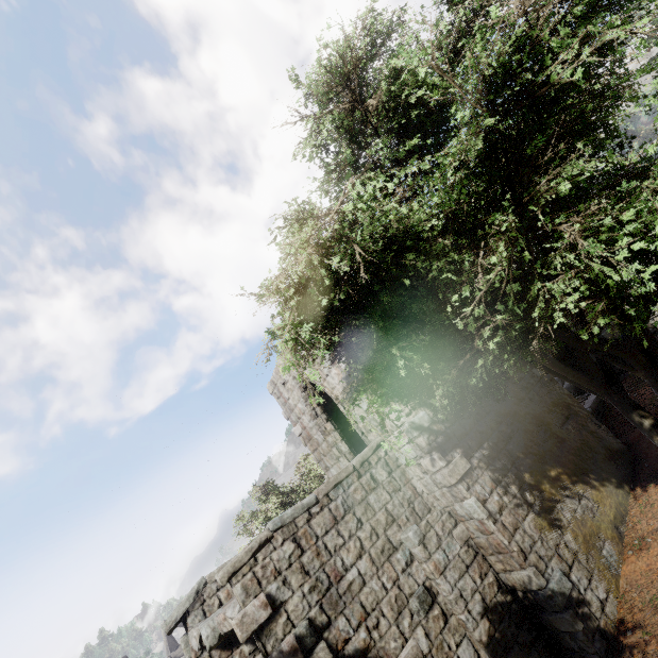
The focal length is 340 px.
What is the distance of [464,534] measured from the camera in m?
8.06

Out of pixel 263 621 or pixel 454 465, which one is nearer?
pixel 263 621

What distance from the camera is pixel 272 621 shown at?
21.0ft

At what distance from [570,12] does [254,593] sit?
947 cm

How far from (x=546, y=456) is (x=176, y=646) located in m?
49.2

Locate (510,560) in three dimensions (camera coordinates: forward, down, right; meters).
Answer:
(7.42, 5.03, 3.95)

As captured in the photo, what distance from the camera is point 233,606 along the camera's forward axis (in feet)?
22.3

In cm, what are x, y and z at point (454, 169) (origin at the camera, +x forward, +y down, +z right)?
(394, -186, 147)

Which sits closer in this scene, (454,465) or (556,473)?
(454,465)

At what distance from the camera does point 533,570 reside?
7.11 metres

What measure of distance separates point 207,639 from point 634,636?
854cm

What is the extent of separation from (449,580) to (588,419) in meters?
6.81

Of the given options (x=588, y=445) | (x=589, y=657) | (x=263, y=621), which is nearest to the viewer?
(x=263, y=621)

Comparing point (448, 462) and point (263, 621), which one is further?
point (448, 462)

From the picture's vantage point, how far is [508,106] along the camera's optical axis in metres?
3.82

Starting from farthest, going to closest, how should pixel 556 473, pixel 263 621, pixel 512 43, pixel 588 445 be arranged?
pixel 588 445
pixel 556 473
pixel 263 621
pixel 512 43

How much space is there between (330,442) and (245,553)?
204 inches

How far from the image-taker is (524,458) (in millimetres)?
8861

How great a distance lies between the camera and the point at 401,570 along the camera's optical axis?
24.9ft

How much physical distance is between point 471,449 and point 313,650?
17.4ft

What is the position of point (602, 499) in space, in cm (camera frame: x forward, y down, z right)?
(885, 442, 711)

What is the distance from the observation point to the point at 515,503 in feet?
26.3

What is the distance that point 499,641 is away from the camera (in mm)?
7065
